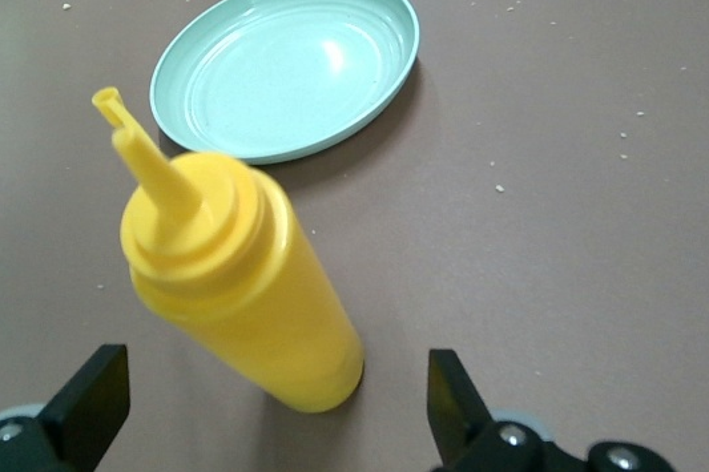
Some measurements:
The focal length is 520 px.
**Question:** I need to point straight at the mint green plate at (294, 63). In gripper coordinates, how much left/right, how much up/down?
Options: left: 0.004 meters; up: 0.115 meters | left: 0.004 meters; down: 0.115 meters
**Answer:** left: 0.004 meters; up: 0.115 meters

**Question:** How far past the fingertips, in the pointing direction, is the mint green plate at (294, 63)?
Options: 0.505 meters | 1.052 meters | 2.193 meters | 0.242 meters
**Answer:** 0.242 meters

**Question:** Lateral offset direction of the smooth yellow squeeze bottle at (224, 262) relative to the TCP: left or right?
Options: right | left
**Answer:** left

